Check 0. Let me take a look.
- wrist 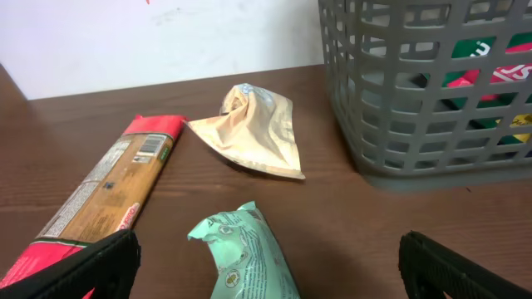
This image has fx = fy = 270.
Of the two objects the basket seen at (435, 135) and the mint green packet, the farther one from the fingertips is the basket.
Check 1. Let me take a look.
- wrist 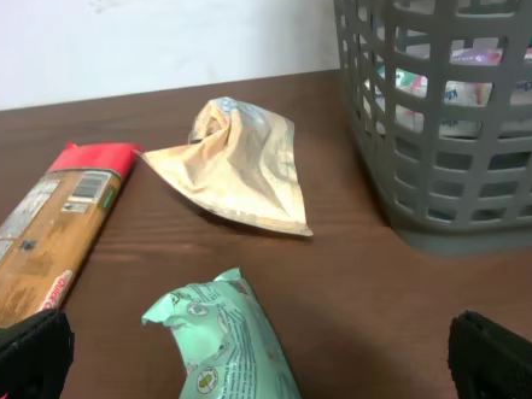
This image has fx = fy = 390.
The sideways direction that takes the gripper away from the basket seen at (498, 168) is left.
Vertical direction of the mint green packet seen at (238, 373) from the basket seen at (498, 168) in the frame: down
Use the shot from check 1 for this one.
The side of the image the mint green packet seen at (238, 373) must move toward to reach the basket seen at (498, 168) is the right.
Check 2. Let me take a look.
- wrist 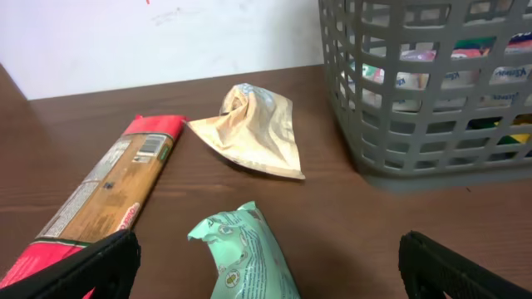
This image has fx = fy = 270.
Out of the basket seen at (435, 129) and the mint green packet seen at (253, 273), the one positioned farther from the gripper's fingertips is the basket.
